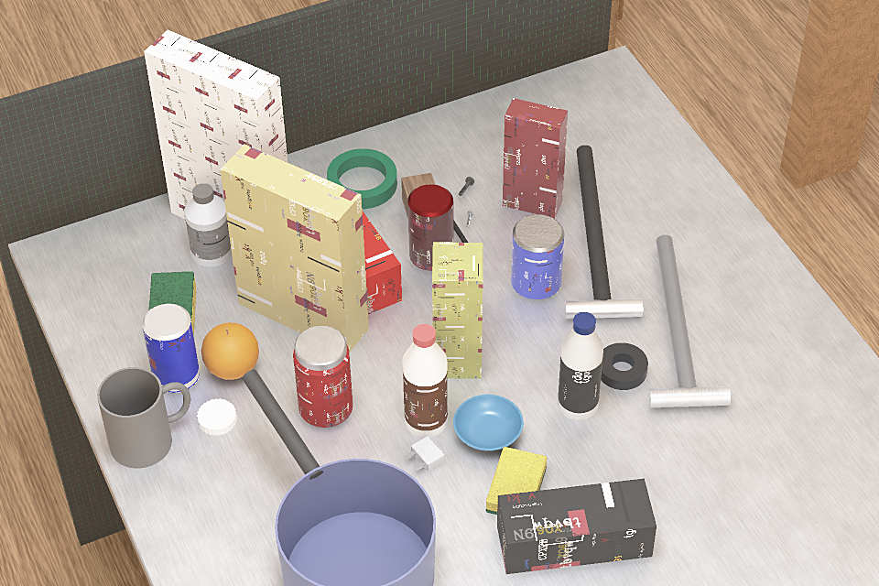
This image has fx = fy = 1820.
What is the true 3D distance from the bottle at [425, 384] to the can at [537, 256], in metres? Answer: 0.29
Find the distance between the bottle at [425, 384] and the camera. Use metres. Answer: 2.41
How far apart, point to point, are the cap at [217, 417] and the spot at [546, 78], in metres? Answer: 0.85
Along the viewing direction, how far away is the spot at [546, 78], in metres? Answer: 2.98
